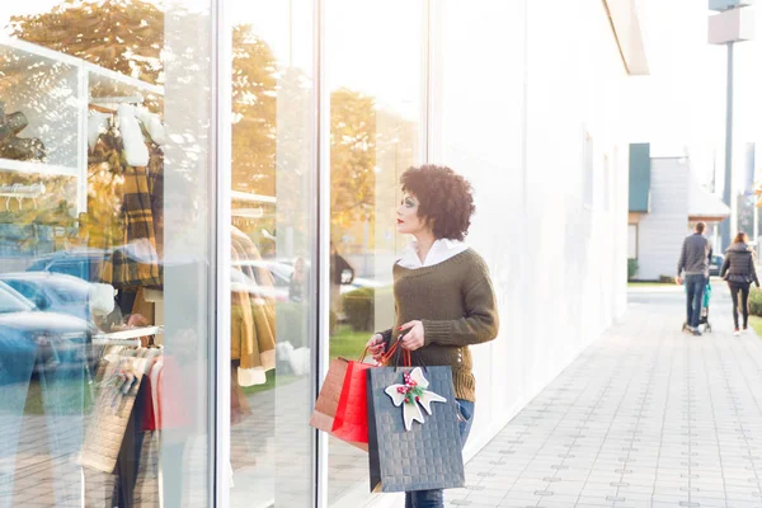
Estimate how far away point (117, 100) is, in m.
2.94
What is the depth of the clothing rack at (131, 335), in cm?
302.0
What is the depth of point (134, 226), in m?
3.01
